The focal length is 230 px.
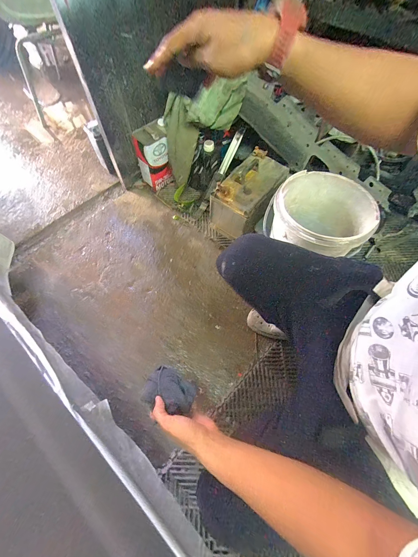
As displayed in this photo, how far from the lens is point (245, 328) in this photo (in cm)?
84.6

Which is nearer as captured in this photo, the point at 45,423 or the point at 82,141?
the point at 45,423

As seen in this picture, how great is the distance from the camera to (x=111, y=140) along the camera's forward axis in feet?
2.980

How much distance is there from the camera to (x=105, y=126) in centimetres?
86.5

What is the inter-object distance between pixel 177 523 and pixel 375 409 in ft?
1.416

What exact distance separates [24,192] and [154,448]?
1.169 m

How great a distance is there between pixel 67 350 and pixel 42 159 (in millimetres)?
949

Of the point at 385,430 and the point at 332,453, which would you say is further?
the point at 332,453

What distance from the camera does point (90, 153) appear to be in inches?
46.36

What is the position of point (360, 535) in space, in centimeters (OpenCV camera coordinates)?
(17.0, 28.7, 26.2)

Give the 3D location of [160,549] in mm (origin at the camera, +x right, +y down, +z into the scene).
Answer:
(-76, 423, 366)

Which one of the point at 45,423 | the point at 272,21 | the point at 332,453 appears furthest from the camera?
the point at 332,453

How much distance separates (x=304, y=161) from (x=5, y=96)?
175.3cm

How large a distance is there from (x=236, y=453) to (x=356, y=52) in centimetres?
56.9

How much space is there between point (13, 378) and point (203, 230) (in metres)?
0.773

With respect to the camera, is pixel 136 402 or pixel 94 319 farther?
pixel 94 319

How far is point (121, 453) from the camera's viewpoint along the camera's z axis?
1.621ft

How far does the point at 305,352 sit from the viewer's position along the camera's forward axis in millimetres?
774

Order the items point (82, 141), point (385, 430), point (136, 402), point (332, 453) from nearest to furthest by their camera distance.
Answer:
point (385, 430) < point (332, 453) < point (136, 402) < point (82, 141)

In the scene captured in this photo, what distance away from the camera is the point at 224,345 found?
32.46 inches

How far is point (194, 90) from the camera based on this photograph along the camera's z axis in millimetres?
747

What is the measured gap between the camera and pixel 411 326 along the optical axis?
30.5 centimetres

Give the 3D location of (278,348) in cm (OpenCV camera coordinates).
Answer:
(23.8, 24.0, 80.2)
